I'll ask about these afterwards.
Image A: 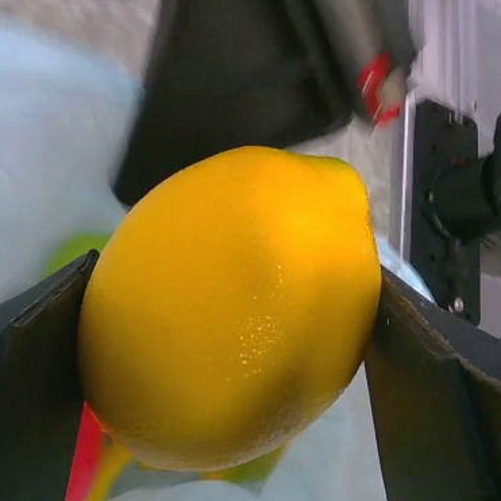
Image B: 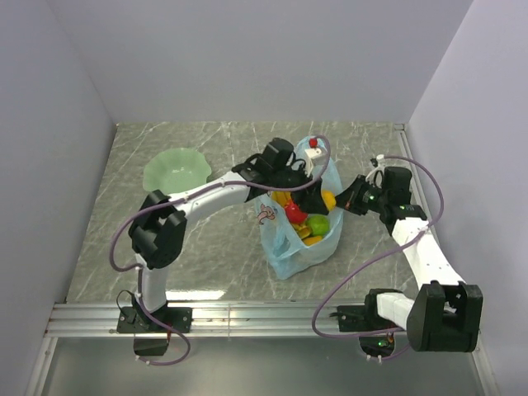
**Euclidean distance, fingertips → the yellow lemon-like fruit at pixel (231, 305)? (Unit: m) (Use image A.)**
It's 0.048 m.

